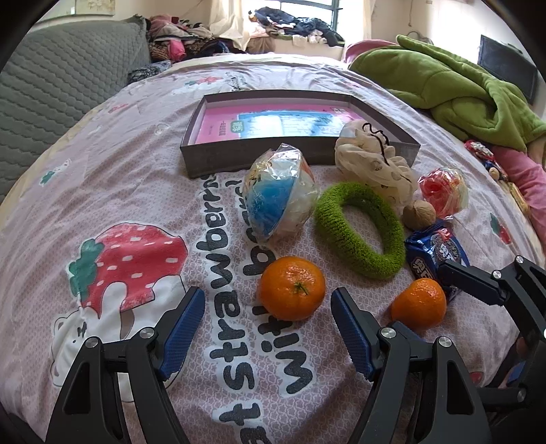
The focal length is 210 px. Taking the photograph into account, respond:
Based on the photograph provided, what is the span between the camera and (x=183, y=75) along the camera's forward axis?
1.851 feet

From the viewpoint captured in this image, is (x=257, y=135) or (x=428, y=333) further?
(x=257, y=135)

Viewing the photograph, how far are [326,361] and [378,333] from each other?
1.64 inches

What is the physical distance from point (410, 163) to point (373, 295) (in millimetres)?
218

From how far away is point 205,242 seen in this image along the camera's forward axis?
144 millimetres

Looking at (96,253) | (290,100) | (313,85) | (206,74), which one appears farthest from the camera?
(206,74)

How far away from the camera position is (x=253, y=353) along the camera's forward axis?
0.104 metres

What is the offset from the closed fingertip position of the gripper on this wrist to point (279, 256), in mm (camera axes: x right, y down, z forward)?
(7, -20, 10)

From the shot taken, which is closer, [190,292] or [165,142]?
[190,292]

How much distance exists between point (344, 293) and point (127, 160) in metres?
0.288

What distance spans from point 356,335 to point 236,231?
106mm

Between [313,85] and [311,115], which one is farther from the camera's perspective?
[313,85]

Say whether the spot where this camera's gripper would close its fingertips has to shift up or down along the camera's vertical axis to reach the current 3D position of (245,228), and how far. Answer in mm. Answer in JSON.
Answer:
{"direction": "up", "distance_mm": 39}

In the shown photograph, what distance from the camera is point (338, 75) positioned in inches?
23.68

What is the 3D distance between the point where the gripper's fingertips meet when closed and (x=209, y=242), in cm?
5.3

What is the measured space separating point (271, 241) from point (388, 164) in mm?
108

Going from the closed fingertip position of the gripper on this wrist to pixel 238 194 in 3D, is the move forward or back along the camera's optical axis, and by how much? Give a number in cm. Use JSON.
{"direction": "forward", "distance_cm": 4.9}

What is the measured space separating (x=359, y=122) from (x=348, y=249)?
12.9 cm

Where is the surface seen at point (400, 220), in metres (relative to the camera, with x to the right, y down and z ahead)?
(0.112, -0.012, 0.156)

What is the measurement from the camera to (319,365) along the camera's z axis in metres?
0.096

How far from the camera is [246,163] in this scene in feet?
0.677

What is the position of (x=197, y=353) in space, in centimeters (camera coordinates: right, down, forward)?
(-4.1, 6.8, 10.2)

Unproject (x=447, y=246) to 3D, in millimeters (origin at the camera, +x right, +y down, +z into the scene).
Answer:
(144, 10, 125)

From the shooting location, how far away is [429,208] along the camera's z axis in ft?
0.466

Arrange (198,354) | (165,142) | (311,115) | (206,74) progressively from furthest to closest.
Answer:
(206,74)
(311,115)
(165,142)
(198,354)

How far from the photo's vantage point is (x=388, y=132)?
0.901 ft

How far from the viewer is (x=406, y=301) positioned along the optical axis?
0.103m
